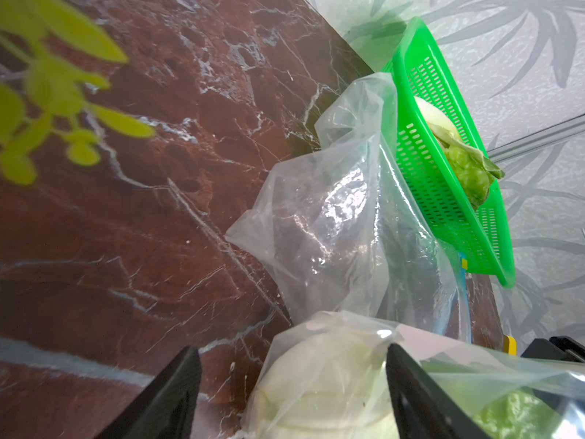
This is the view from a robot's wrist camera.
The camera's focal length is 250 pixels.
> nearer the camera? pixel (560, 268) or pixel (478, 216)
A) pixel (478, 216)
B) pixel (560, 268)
A
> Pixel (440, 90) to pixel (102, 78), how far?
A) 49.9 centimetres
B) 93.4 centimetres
A
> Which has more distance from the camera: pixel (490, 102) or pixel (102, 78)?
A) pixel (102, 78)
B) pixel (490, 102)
B
